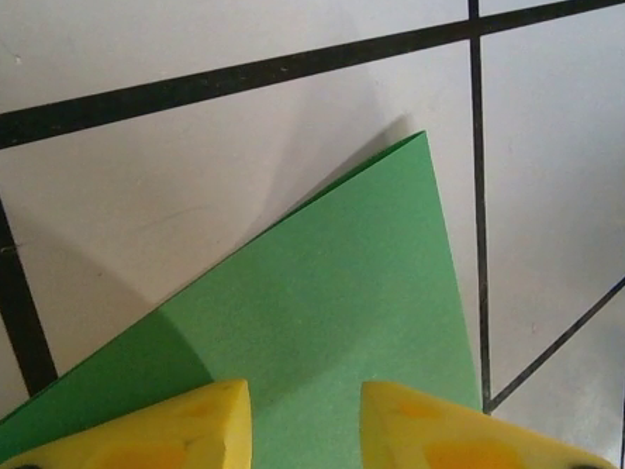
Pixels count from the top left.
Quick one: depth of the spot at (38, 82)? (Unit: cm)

6.4

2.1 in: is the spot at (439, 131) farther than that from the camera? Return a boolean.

true

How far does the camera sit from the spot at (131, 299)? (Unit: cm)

7.8

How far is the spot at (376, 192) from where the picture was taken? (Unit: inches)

4.2

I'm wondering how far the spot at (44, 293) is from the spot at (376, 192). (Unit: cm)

6.1

